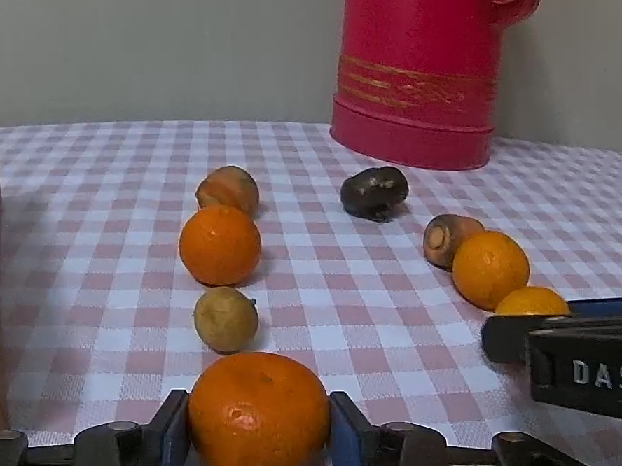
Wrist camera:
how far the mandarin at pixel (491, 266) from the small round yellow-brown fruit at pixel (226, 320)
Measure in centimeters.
12.4 cm
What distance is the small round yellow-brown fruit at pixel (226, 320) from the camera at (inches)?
7.6 in
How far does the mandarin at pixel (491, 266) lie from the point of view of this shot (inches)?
8.8 in
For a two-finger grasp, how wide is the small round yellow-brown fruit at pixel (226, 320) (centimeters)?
2.5 cm
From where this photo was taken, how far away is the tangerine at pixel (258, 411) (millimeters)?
129 mm
